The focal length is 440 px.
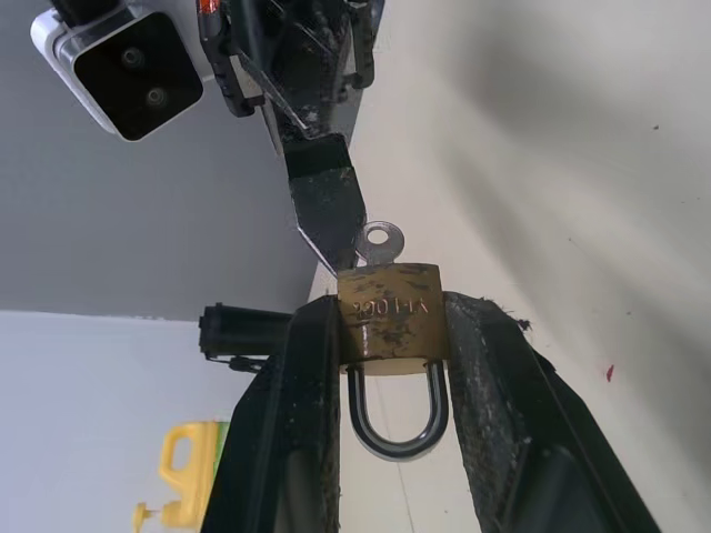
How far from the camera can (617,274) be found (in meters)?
0.168

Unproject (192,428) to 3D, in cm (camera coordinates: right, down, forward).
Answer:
(-21.3, 20.9, 56.8)

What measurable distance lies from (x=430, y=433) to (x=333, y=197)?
0.083 meters

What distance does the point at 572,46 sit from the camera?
0.658 ft

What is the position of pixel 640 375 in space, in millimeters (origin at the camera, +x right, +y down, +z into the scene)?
(103, 39, 156)

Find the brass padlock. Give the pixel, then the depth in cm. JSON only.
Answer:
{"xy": [388, 311], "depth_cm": 9.2}

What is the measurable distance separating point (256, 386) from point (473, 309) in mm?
43

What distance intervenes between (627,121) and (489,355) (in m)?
0.151

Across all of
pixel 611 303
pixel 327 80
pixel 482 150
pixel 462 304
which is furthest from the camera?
pixel 482 150

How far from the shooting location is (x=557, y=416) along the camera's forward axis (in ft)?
0.201

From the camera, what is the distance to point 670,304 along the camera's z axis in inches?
5.81

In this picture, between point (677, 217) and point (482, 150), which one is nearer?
point (677, 217)

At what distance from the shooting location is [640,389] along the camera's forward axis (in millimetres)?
155

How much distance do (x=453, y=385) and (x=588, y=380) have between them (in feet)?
0.384

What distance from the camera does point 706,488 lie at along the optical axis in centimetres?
13.3

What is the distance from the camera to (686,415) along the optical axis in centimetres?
14.0

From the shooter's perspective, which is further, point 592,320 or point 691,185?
point 592,320

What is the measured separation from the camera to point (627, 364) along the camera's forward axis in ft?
0.528

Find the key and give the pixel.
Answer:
(381, 238)
